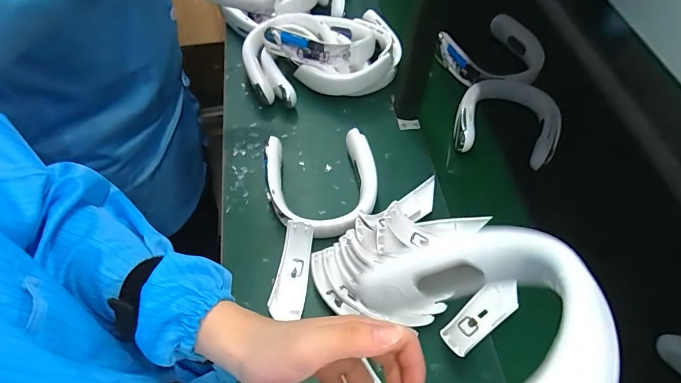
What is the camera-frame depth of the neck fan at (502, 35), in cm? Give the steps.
Opposite edges: (437, 52), (544, 52)
Physical size parallel to the image plane: about 23.4 cm
Size in the image = 544 - 437 = 107 px
Focal length: about 390 px
Depth = focal length * physical size / size in the image = 390 * 23.4 / 107 = 85.3 cm
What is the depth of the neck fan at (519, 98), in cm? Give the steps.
Opposite edges: (457, 110), (561, 133)
Physical size parallel to the image plane: about 20.6 cm
Size in the image = sqrt((561 - 457)^2 + (133 - 110)^2) = 107 px
Depth = focal length * physical size / size in the image = 390 * 20.6 / 107 = 75.1 cm
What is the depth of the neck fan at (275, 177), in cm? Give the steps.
Opposite edges: (266, 183), (377, 183)
Physical size parallel to the image plane: about 19.1 cm
Size in the image = 377 - 266 = 111 px
Depth = focal length * physical size / size in the image = 390 * 19.1 / 111 = 67.1 cm
